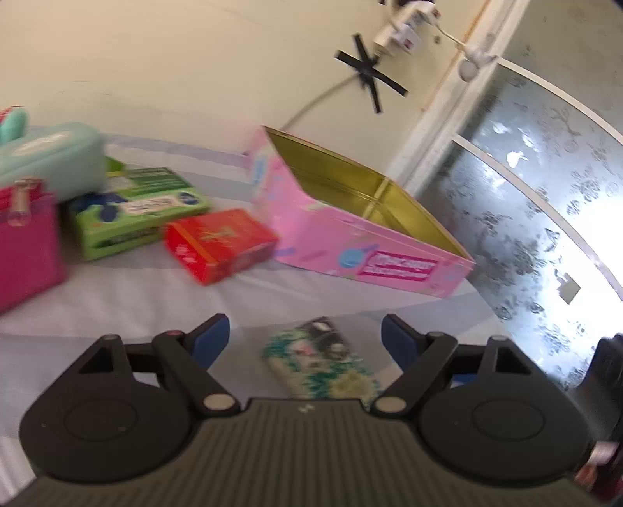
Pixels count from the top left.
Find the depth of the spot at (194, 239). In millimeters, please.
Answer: Looks like 204 millimeters.
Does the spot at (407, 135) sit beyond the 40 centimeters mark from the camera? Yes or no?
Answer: Yes
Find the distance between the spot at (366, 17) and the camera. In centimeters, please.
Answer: The spot at (366, 17) sits about 40.5 centimeters away.
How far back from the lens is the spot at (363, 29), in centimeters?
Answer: 42.3 centimeters.
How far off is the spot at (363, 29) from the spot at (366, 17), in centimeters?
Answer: They're about 2.6 centimeters apart.
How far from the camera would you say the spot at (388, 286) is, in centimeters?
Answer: That's 33.7 centimeters.
